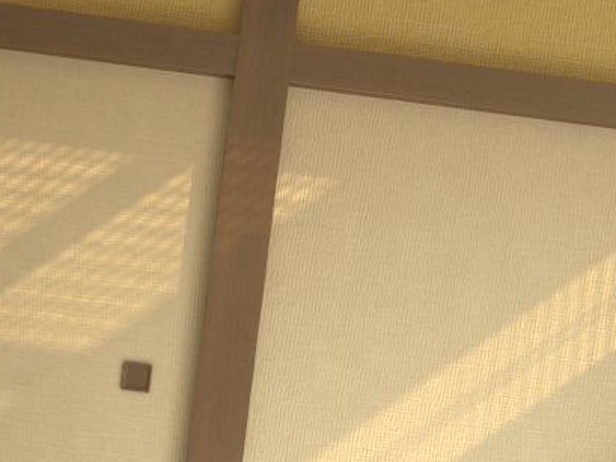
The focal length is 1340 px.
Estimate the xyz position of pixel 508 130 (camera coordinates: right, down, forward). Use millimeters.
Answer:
(706, -351, 4819)

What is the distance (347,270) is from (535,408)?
2.71 feet

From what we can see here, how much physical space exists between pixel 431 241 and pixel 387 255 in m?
0.16

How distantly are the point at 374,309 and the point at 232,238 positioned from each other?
1.84 ft

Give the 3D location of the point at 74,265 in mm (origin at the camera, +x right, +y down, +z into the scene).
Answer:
(-816, 121, 4646)

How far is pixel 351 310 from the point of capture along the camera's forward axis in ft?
15.4

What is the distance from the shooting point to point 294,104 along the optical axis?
15.6ft

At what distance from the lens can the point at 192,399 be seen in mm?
4629

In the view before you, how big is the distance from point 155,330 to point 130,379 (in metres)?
0.20

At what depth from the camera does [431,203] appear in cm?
477

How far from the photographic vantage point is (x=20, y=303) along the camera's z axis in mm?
4616

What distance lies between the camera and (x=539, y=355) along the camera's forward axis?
4.74 m

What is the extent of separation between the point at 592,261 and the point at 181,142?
1512 millimetres

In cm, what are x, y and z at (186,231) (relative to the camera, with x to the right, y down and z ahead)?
(-43, 0, 469)

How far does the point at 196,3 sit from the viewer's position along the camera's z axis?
15.7 ft

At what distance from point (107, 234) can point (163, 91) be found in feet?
1.77

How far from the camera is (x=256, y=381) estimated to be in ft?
15.2

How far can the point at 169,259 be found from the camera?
4.68 metres
